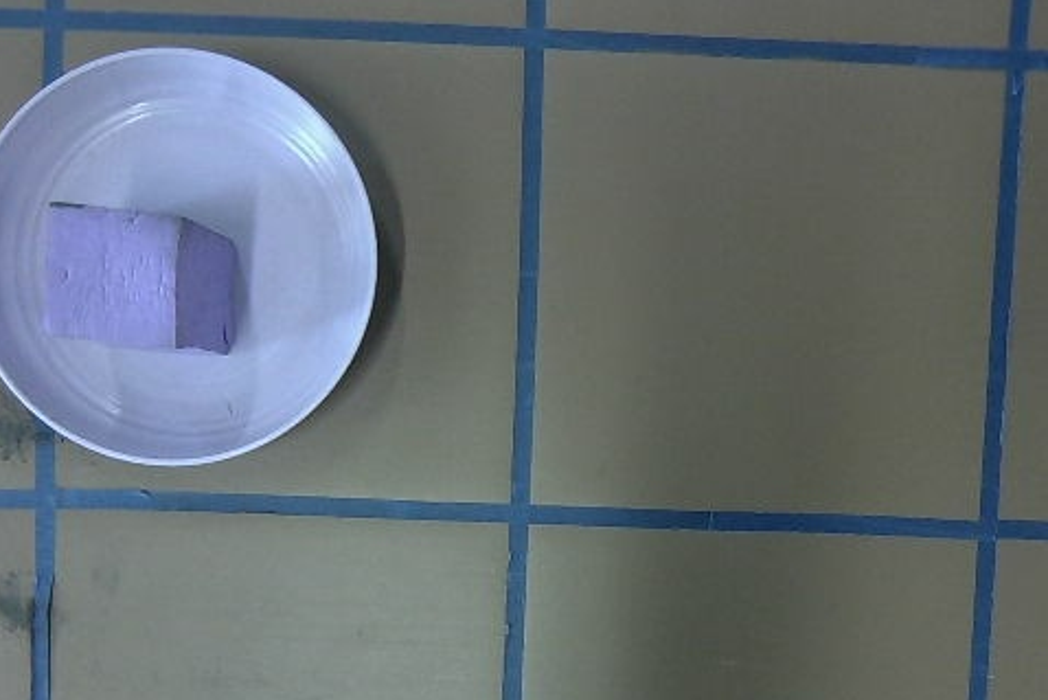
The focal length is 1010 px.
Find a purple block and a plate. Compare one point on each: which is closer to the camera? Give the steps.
Purple block: at (134, 281), depth ~ 44.8 cm
Plate: at (191, 134), depth ~ 50.4 cm
Comparison: 44.8 < 50.4
Closer: purple block
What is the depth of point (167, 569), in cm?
51.6
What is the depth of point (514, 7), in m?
0.51
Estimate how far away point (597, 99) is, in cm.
50.9
